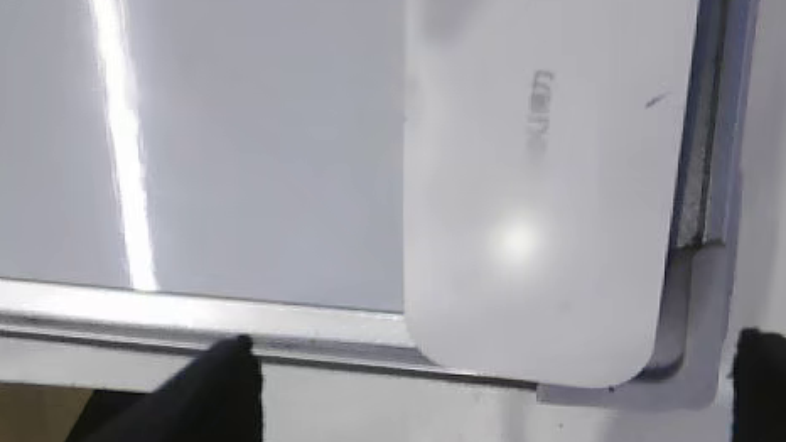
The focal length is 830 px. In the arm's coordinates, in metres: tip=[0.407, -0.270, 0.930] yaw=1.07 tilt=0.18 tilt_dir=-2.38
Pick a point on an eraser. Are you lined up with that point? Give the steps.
Eraser: at (549, 91)
Going straight down, the gripper lands at: (537, 218)
Gap right in the image: about 0.002 m
Gap up in the image: about 0.028 m
Image right, in the arm's axes = (cos(yaw), sin(yaw)) = (cos(1.07), sin(1.07)) = (0.480, 0.877)
Image up, in the arm's axes = (-sin(yaw), cos(yaw)) = (-0.877, 0.480)
Move = gap right * image right + gap up * image up = 0.002 * (0.480, 0.877) + 0.028 * (-0.877, 0.480) = (-0.024, 0.015) m
Target = tip + move = (0.407, -0.270) + (-0.024, 0.015) = (0.383, -0.255) m
Length of the move = sqrt((-0.024)^2 + 0.015^2) = 0.028 m
Lined up (within 0.02 m)? 0.028 >= 0.02, so no
